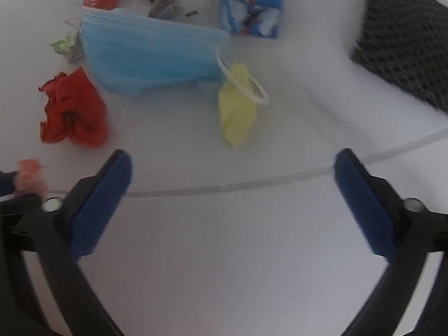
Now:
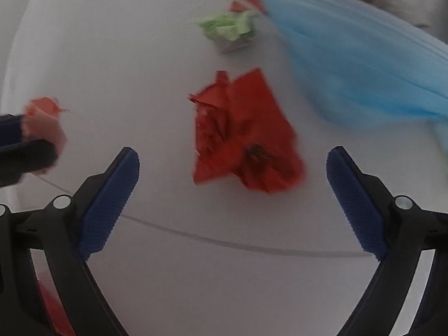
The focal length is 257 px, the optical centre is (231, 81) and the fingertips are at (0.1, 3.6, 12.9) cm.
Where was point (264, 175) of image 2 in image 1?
[76, 131]
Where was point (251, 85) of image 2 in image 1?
[77, 78]
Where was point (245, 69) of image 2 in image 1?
[75, 68]
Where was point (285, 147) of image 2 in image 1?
[94, 114]
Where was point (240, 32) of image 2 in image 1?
[70, 46]
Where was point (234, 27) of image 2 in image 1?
[68, 43]
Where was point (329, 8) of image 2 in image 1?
[105, 22]
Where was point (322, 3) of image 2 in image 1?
[102, 19]
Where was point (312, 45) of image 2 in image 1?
[92, 43]
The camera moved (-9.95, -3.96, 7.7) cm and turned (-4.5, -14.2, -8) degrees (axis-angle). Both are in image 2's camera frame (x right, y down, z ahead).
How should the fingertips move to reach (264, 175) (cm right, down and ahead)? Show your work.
Match in image 1: (76, 131)
Lens distortion: too large to triangulate
Depth ~ 13.0 cm
Right of the camera ~ 1.7 cm
Down from the camera ~ 5.0 cm
From the fingertips = (right, down, depth) - fingertips = (1.7, 5.0, 13.0) - (0.1, 3.6, 12.9) = (1.6, 1.4, 0.1) cm
Between the fingers? maybe
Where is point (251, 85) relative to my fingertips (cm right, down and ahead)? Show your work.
Match in image 1: (77, 78)
Lens distortion: too large to triangulate
Depth ~ 15.8 cm
Right of the camera = (x - centre x) * depth / focal length = (251 - 231) * 15.8 / 257 = 1.2 cm
Down from the camera = (y - centre y) * depth / focal length = (85 - 81) * 15.8 / 257 = 0.2 cm
From the fingertips = (right, down, depth) - fingertips = (1.2, 0.2, 15.8) - (0.1, 3.6, 12.9) = (1.1, -3.4, 2.9) cm
Between the fingers? no
